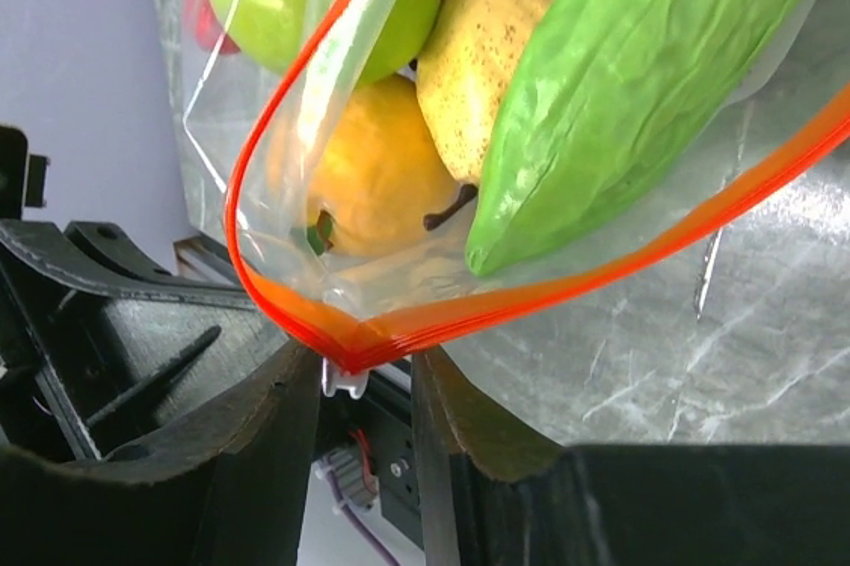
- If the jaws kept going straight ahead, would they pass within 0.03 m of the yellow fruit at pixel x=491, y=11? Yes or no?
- no
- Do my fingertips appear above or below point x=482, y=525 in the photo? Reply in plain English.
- In the photo, the fingertips are above point x=482, y=525.
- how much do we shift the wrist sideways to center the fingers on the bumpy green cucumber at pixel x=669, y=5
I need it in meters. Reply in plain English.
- Just about 0.062 m to the right.
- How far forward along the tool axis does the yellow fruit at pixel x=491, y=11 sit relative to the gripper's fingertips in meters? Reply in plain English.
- Close to 0.082 m.
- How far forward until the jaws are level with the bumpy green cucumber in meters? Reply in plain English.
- Estimated 0.036 m.
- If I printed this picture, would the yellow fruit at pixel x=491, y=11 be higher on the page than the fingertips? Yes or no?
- Yes.
